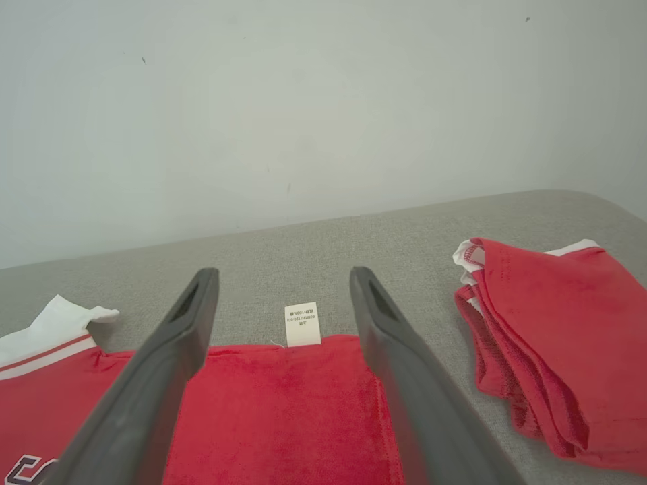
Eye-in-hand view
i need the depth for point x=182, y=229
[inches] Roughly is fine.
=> 25
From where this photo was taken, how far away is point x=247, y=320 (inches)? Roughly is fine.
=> 12
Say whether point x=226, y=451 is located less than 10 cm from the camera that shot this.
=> Nope.
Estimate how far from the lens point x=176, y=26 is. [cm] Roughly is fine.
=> 45
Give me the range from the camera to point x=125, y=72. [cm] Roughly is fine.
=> 48
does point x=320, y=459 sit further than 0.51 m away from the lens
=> Nope.
